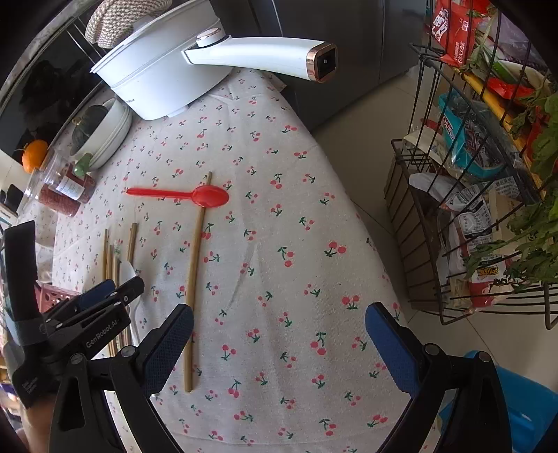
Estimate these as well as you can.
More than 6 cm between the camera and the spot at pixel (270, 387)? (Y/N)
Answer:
Y
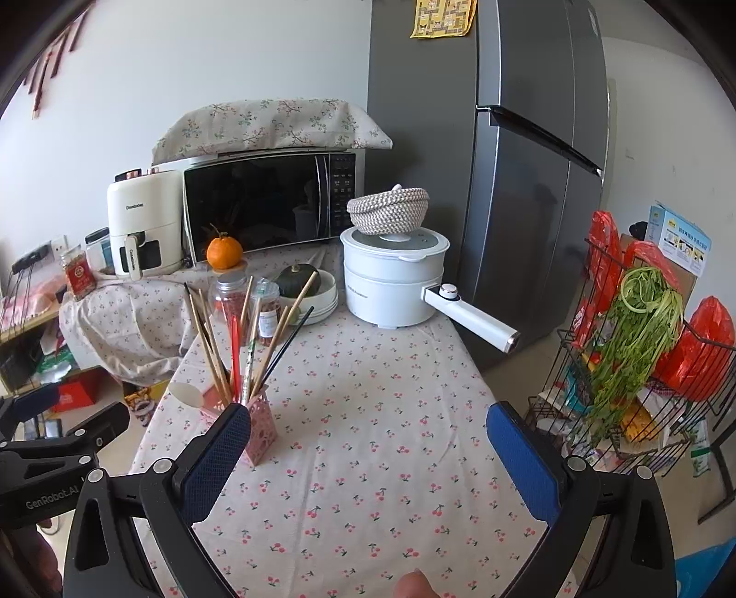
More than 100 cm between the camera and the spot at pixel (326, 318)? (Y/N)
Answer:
N
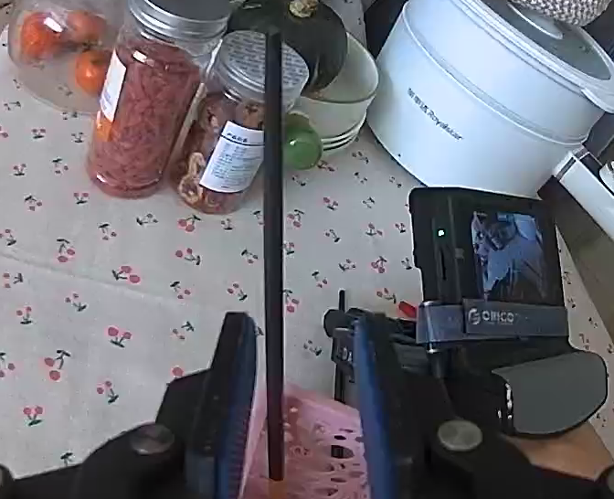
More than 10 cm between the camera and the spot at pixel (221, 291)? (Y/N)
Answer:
Y
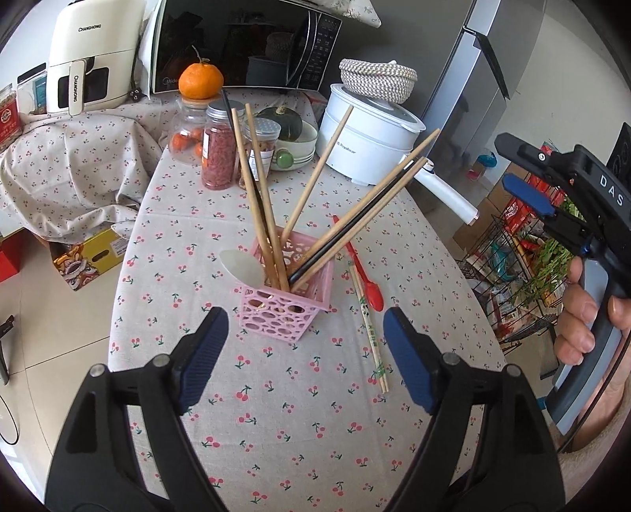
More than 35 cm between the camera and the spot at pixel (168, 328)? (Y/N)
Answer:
N
